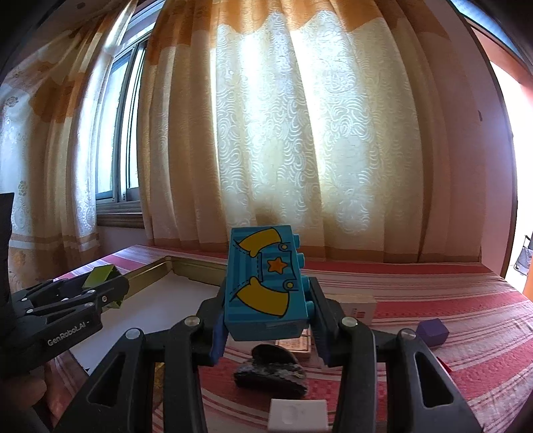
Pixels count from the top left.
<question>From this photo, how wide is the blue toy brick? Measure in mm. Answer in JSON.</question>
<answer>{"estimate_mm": 38}</answer>
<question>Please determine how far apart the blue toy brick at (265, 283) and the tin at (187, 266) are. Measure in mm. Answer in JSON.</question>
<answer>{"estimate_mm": 337}</answer>
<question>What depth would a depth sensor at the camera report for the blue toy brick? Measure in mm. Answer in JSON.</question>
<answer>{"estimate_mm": 99}</answer>
